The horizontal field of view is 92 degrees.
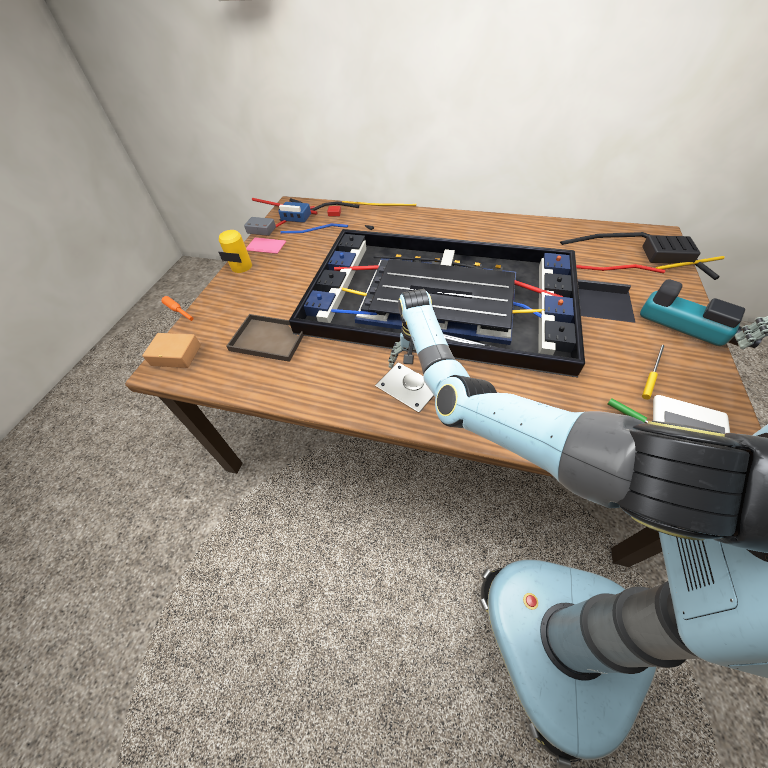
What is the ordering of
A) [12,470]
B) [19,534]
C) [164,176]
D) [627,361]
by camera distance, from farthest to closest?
[164,176]
[12,470]
[19,534]
[627,361]

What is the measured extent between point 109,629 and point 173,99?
2646 millimetres

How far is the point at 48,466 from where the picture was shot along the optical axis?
190.2cm

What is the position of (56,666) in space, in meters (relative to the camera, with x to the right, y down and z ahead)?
(-1.220, 1.052, 1.384)

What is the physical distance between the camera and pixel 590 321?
129.3 cm

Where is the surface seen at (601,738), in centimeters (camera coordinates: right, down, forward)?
(59.1, 96.3, 100.9)

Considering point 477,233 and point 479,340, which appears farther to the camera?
point 477,233

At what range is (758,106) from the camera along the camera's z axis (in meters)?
1.539

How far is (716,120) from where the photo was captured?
160.4 cm

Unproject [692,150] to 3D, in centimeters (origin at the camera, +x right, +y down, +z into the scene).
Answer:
(141.5, -107.1, 170.3)

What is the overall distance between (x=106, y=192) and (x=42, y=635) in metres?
2.402

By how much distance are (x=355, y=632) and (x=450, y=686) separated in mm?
374

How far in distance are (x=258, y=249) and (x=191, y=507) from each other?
1225mm

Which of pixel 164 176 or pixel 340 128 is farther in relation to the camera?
pixel 164 176

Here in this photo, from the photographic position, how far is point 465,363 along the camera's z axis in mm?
1205

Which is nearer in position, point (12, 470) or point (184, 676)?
point (184, 676)

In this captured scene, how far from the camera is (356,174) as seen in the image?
85.39 inches

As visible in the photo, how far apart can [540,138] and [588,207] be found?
0.458 metres

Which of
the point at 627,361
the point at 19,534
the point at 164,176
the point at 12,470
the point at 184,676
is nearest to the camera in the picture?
the point at 627,361

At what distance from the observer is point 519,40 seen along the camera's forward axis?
1563mm

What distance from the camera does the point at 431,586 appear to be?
1.483m

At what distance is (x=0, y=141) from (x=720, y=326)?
313.8cm

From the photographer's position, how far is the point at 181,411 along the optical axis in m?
1.386
